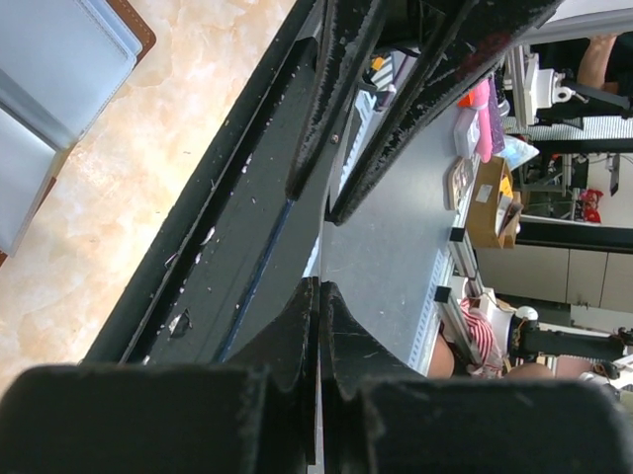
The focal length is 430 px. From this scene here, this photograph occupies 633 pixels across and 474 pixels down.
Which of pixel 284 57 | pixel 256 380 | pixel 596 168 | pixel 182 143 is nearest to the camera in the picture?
pixel 256 380

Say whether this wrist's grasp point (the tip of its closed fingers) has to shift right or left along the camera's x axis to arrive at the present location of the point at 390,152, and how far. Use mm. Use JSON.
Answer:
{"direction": "right", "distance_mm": 20}

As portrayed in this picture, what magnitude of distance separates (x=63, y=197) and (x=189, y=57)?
11.9 cm

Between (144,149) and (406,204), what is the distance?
0.419 m

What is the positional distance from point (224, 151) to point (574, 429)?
11.72 inches

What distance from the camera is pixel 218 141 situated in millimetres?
299

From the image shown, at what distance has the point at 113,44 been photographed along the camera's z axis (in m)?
0.214

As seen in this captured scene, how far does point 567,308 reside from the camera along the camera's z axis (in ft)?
14.568

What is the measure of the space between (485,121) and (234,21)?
0.652m

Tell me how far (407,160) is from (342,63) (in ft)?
1.665

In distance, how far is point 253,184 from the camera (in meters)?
0.330

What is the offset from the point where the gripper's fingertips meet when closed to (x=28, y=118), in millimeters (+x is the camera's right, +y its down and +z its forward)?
(-127, -72, 37)

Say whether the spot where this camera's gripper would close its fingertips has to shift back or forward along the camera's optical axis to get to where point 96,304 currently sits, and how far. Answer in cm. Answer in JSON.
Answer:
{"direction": "forward", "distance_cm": 8.3}

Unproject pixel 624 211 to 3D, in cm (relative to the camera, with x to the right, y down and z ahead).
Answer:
(319.9, -26.2, 438.5)

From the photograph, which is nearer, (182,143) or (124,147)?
(124,147)

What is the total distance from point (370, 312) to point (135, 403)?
1.683 feet

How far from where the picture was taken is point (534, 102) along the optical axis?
128.1 cm

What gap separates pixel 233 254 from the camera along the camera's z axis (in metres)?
0.318

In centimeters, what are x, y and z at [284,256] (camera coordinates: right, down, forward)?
(-2.8, 1.6, 36.6)

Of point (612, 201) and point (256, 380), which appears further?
point (612, 201)

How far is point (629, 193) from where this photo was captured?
436.5 cm

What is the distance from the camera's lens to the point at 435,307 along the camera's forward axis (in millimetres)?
767

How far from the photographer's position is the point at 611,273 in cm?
419.8

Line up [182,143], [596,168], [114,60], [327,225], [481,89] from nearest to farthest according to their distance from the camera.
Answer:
[114,60] → [182,143] → [327,225] → [481,89] → [596,168]

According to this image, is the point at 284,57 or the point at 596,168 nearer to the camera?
the point at 284,57

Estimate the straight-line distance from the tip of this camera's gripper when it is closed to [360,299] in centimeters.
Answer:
36.0

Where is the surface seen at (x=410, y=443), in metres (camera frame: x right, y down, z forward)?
(0.007, 0.015, 0.030)
